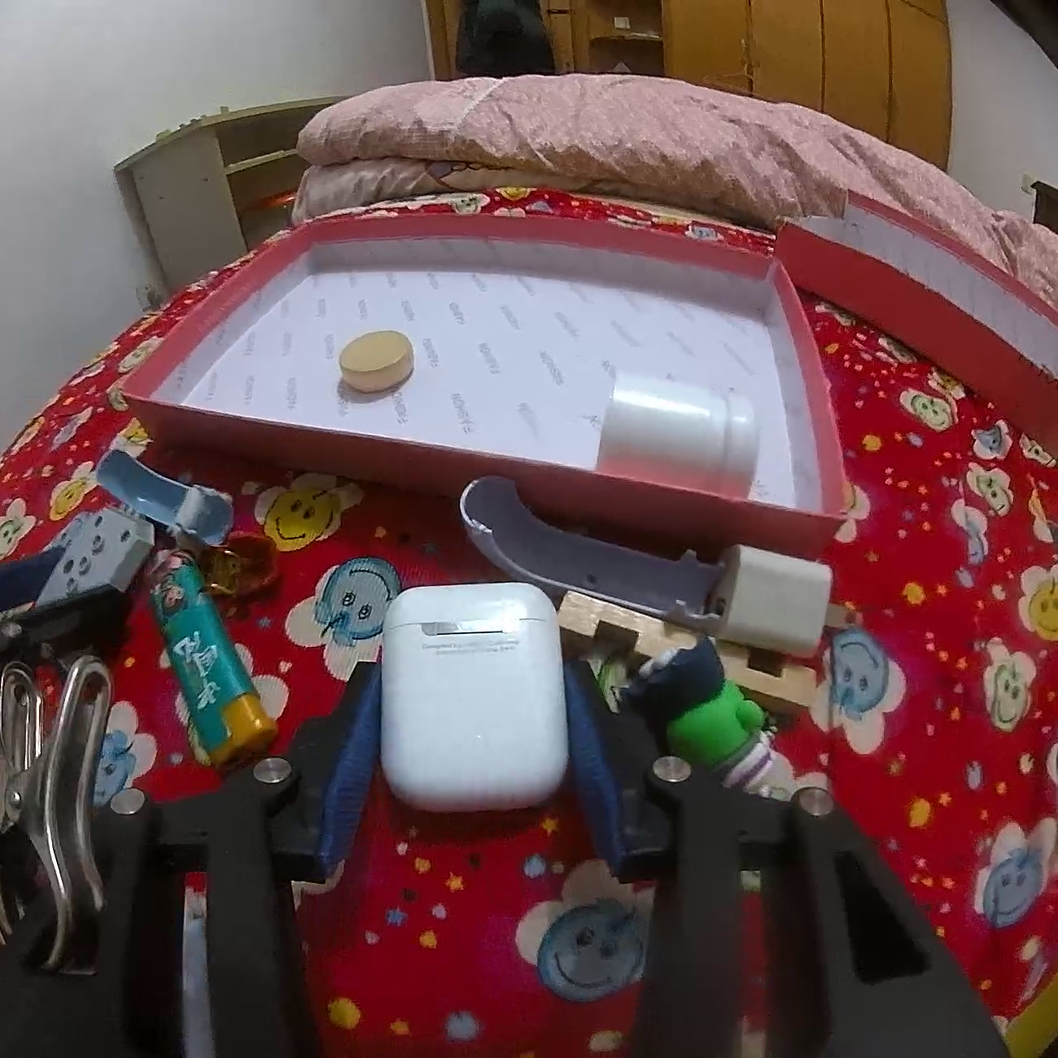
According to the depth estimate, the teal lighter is 12.9 cm from the camera.
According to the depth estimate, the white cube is 11.0 cm from the camera.
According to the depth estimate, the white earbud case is 10.6 cm from the camera.
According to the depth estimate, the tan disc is 18.9 cm from the camera.
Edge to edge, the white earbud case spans 4.1 cm.
